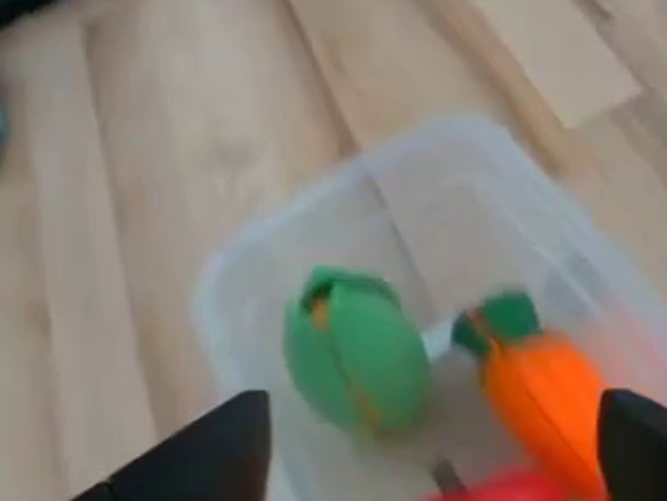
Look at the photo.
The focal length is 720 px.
The actual distance between the spot at 16,47 and the orange carrot near 555,395 is close to 457 mm.
In camera coordinates, the orange carrot near 555,395 has a depth of 232 mm.
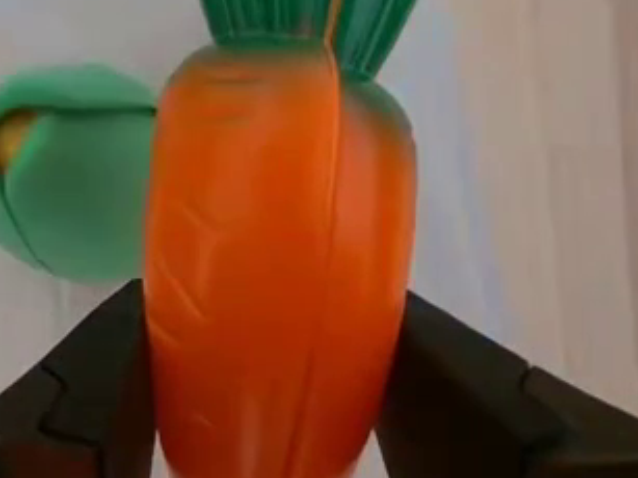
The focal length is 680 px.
The actual distance between the orange carrot near 281,248 and the spot at 435,107 is close to 136 mm.
In camera coordinates, the orange carrot near 281,248 has a depth of 76 mm.
